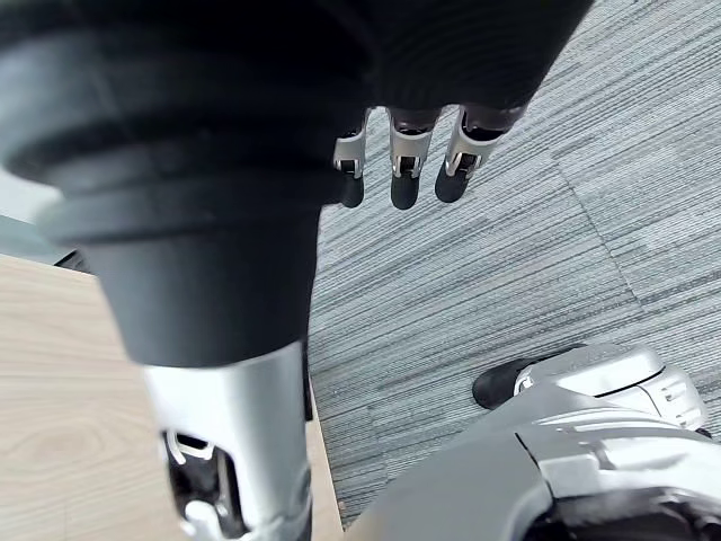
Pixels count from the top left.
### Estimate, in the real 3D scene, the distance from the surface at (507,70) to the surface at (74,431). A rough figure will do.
44 centimetres.

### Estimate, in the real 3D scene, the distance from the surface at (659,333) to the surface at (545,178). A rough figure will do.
29 centimetres.

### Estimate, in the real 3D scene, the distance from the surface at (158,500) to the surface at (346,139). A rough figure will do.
43 centimetres.

